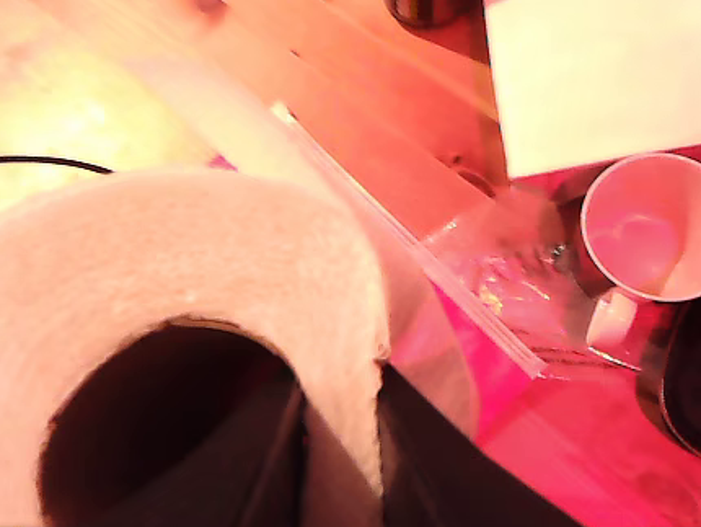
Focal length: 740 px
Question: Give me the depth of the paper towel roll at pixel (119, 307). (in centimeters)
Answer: 11.2 centimeters.

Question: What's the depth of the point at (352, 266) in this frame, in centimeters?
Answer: 11.1 centimeters.

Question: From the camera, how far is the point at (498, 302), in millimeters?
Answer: 479 millimeters.

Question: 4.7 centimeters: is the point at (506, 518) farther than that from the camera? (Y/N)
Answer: Y.

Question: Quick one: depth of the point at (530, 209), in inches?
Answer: 19.4 inches.

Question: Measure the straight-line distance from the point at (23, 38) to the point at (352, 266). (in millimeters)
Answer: 550 millimeters.

